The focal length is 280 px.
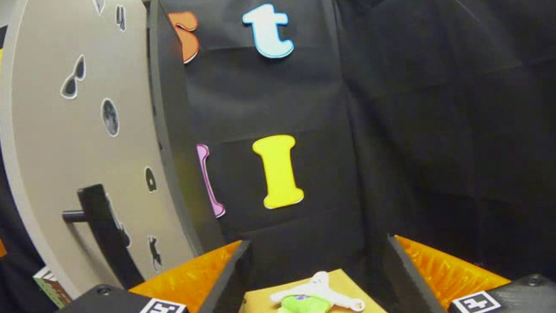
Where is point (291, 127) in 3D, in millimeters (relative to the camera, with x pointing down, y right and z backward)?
(-124, 51, -1038)

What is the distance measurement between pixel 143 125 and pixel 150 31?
21.1 centimetres

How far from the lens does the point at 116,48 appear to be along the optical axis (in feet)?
0.94

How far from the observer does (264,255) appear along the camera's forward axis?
1037mm

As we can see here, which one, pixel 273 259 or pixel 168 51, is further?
pixel 273 259

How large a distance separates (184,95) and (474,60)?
725 mm

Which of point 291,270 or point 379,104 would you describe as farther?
point 291,270

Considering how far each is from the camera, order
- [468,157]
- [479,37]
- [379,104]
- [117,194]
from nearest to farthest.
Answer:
[117,194]
[479,37]
[468,157]
[379,104]

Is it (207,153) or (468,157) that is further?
(207,153)

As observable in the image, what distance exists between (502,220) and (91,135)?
2.610 ft

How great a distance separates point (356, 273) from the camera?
1.19m

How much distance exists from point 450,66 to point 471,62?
0.221 feet

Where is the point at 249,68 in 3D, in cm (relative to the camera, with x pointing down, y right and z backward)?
(-36.5, -11.4, -96.7)

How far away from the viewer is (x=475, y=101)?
0.52 m

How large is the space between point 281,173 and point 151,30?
743mm

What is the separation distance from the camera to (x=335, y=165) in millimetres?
1100

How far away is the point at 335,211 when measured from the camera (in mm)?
1122

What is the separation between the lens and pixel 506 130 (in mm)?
451

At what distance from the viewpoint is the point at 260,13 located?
3.134ft

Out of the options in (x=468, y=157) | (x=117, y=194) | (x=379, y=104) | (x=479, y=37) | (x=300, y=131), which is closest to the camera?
(x=117, y=194)

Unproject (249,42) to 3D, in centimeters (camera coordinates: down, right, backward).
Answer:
(-48.5, -12.0, -95.5)

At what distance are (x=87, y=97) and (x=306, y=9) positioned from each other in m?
1.08

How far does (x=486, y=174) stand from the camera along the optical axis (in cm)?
52.8
